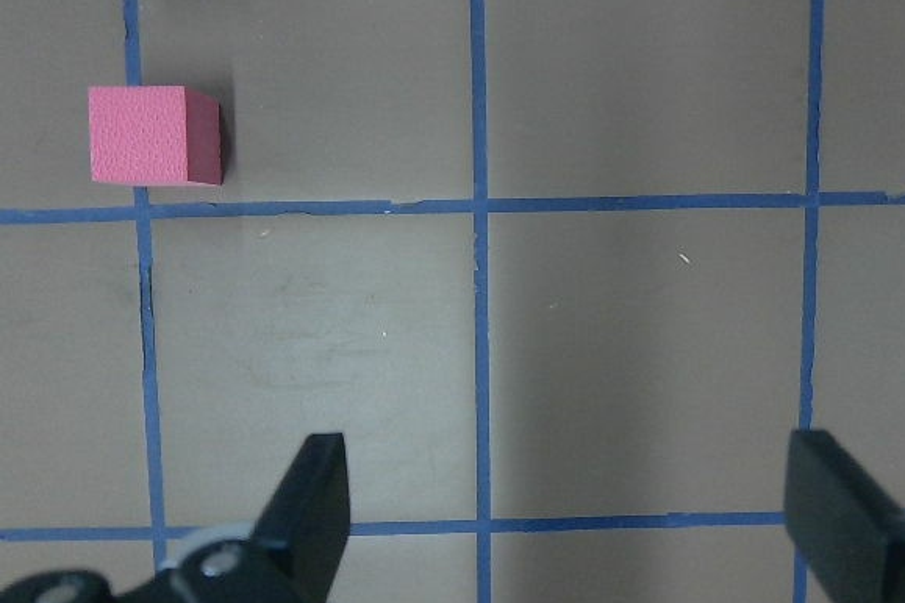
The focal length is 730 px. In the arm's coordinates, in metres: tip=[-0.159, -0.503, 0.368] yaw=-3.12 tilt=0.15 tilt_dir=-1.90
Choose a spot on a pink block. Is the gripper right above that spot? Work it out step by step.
Pink block: pixel (153, 133)
Where the gripper would land: (515, 286)
Gap right in the image ≈ -0.226 m
Gap up in the image ≈ 0.105 m
Image right, in the arm's axes = (cos(yaw), sin(yaw)) = (cos(-3.12), sin(-3.12)) = (-1.000, -0.022)
Image up, in the arm's axes = (-sin(yaw), cos(yaw)) = (0.022, -1.000)
Move = gap right * image right + gap up * image up = -0.226 * (-1.000, -0.022) + 0.105 * (0.022, -1.000) = (0.228, -0.100) m
Goal = tip + move = (-0.159, -0.503) + (0.228, -0.100) = (0.069, -0.603) m
Length of the move = sqrt(0.228^2 + (-0.100)^2) = 0.249 m
Lined up (within 0.02 m)? 0.249 >= 0.02, so no
